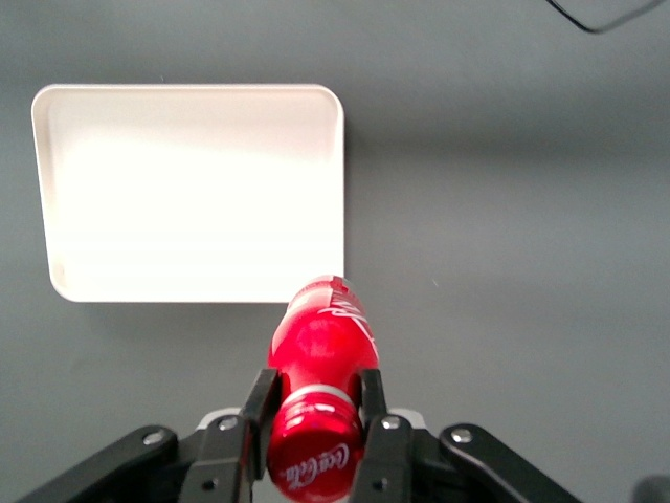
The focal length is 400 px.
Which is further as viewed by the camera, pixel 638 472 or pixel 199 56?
pixel 638 472

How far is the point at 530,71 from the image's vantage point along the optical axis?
19.26 inches

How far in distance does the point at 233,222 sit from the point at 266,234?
0.043 meters

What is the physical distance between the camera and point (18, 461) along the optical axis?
554 mm

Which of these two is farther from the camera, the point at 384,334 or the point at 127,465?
the point at 384,334

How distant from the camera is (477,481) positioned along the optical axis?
0.289ft

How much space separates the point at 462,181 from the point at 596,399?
361 mm

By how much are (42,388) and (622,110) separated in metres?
0.836

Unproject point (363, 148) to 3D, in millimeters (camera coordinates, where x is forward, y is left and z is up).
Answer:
(499, -30, 128)

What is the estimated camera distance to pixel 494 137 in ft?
1.641

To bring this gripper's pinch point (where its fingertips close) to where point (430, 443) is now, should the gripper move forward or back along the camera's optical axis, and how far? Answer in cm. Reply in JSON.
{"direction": "back", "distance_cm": 5.1}

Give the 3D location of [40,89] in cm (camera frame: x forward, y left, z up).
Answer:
(48.1, 36.1, 19.6)

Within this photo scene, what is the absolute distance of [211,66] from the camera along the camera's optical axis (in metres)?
0.481

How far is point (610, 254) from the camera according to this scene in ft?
1.725

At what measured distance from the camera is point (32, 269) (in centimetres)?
51.4

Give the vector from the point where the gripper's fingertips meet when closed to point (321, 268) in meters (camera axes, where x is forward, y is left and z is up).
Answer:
(0.363, 0.013, 0.032)

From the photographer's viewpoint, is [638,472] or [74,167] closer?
[74,167]

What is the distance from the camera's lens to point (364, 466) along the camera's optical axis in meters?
0.083

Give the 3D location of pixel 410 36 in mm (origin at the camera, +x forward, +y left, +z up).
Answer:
(480, -85, 259)

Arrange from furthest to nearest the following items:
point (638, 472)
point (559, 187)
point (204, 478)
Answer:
point (638, 472) > point (559, 187) > point (204, 478)

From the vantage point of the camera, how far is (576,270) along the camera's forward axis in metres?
0.528

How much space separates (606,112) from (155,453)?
594mm

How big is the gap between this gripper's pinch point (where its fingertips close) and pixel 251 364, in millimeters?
410

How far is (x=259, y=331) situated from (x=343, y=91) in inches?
12.69

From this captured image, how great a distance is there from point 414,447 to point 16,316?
0.611m

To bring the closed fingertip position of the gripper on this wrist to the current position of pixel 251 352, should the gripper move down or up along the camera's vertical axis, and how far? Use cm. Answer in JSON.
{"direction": "down", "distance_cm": 8.0}

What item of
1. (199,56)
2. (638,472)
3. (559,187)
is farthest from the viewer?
(638,472)
